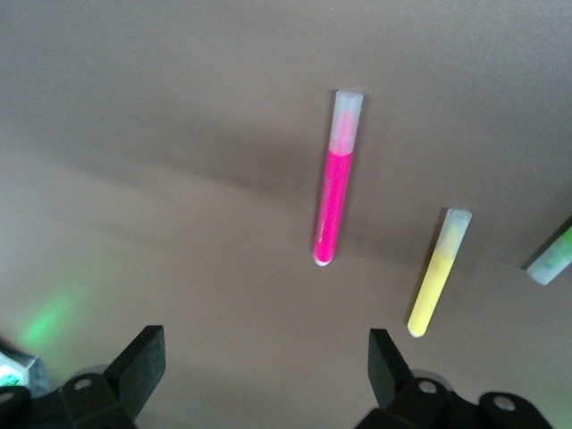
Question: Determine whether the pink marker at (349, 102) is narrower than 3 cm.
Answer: Yes

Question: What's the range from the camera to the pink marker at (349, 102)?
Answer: 0.200 m

